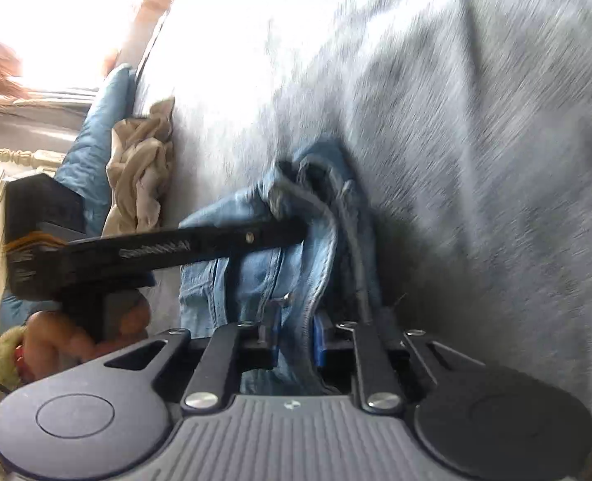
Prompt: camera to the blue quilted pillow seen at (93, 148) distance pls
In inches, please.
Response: Around 34.3 inches

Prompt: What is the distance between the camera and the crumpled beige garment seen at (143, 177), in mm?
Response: Around 502 millimeters

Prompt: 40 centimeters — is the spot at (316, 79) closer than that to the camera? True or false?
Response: True

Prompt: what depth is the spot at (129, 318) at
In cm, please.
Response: Around 16.8 centimeters

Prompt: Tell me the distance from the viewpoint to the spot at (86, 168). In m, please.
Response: Around 0.817 meters

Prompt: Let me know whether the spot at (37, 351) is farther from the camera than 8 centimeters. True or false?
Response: True

